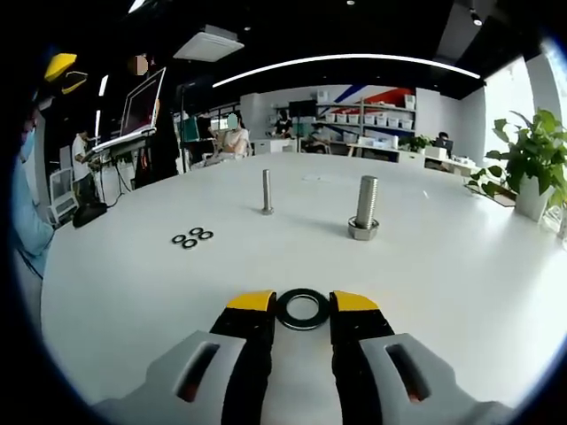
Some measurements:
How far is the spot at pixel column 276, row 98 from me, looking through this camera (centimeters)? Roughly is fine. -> That's 450 centimeters.
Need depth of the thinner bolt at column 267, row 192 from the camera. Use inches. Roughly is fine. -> 10 inches, roughly.
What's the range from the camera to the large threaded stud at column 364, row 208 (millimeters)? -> I'd estimate 191 millimeters.
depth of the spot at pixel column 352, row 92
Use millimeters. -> 3596 millimeters from the camera.
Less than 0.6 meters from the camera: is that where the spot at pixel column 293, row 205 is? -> yep
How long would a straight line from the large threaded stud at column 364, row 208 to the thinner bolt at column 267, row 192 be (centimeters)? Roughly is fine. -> Looks like 14 centimeters.
